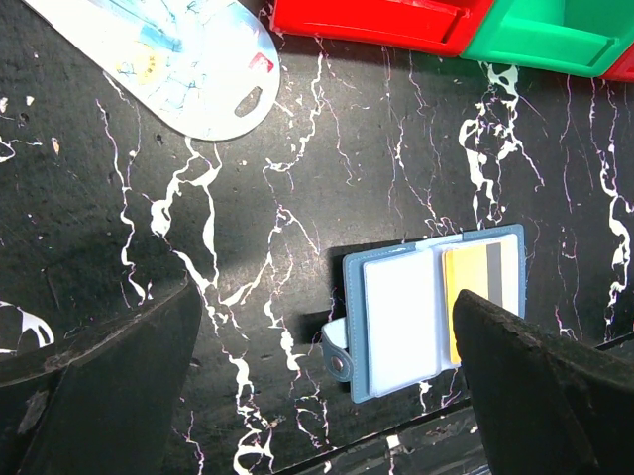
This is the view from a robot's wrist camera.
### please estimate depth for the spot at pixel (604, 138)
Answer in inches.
14in

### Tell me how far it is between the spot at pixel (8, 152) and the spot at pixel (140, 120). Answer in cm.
7cm

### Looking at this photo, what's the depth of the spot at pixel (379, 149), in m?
0.29m

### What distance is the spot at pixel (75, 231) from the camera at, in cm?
23cm

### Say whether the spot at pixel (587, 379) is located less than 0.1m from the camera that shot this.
yes

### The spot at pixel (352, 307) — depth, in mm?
274mm

